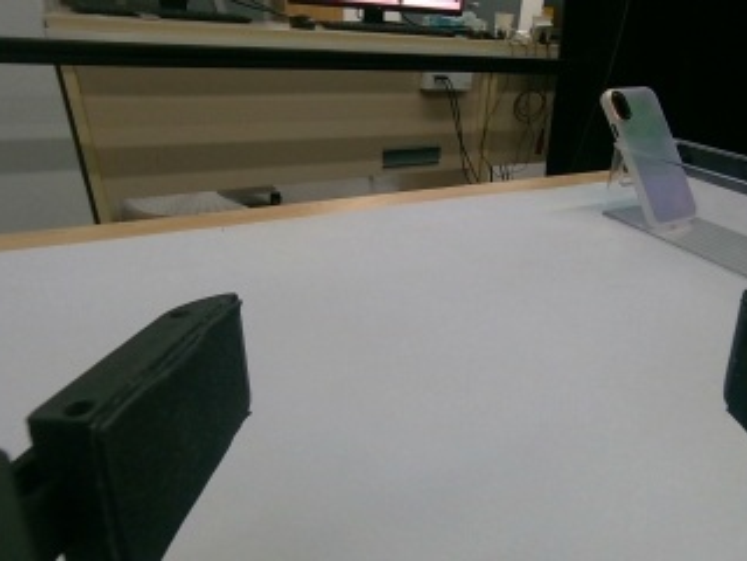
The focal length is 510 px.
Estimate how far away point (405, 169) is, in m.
1.664
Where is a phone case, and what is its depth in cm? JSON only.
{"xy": [647, 143], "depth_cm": 49.7}
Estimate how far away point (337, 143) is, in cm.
151.5
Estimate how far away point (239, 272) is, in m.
0.360
